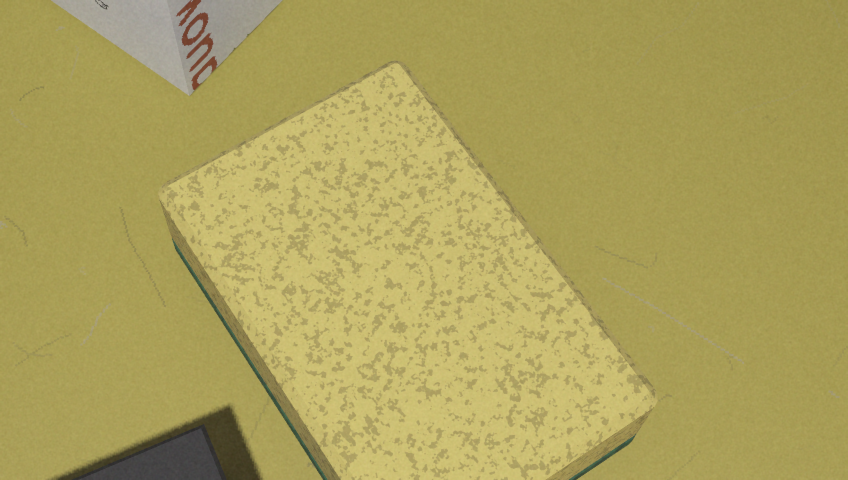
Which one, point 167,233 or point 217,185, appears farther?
point 167,233

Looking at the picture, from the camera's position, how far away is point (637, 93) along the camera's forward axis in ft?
1.02

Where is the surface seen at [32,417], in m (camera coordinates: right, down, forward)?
(-0.082, 0.037, 0.271)

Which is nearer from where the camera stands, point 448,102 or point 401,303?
point 401,303

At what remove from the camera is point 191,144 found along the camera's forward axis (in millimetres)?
300

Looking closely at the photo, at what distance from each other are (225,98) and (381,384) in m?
0.09

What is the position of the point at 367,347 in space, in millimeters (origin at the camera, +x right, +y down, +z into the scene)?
(-11, 21, 251)

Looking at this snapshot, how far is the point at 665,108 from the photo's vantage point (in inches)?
12.17

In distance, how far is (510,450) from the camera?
243 millimetres

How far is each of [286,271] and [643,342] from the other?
0.08m

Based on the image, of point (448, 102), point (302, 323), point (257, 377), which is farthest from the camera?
point (448, 102)

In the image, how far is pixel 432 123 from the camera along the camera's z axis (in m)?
0.27

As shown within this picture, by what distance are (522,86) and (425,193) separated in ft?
0.19

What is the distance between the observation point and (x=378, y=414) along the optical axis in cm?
24.5

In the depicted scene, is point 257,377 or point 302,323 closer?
point 302,323

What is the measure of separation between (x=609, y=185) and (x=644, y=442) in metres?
0.06

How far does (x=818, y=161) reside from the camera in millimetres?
305

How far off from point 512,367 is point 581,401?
0.01m

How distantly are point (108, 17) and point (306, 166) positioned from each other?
0.07 m

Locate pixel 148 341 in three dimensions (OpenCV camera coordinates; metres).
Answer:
(-0.059, 0.022, 0.279)

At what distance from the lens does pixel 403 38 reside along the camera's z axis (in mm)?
315

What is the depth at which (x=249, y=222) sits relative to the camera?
261 millimetres

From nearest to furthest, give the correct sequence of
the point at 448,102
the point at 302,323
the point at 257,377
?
the point at 302,323, the point at 257,377, the point at 448,102
